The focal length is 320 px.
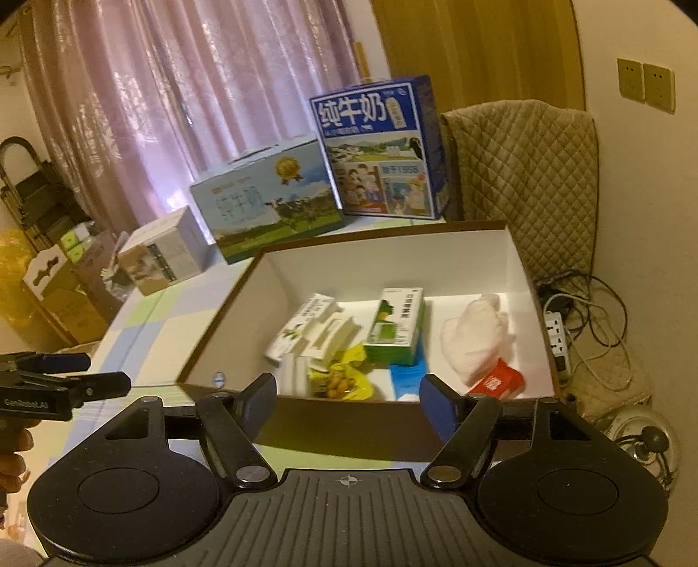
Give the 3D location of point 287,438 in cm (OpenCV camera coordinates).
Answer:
(-6.2, 14.1, 31.2)

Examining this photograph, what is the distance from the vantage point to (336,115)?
0.56 m

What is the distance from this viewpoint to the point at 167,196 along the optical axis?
154.6cm

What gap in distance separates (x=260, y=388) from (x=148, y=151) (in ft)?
5.96

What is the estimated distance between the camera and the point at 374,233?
1.358ft

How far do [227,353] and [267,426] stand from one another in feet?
0.38

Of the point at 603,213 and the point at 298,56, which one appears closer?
the point at 603,213

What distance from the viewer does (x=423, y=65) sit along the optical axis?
21.35 inches

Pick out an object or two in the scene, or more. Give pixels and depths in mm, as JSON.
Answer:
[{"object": "power strip", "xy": [558, 340], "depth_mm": 601}, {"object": "quilted cover", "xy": [523, 175], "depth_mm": 633}]

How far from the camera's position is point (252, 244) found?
67.8 centimetres

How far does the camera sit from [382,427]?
0.25 metres

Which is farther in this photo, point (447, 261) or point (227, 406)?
point (447, 261)

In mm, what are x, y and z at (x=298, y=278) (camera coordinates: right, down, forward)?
(-74, -36, 490)

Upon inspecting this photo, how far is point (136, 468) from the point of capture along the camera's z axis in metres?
0.05

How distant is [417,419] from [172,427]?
7.38 inches

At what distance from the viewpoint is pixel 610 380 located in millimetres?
557

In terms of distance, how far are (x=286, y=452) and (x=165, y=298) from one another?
1.698ft

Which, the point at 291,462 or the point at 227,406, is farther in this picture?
the point at 291,462
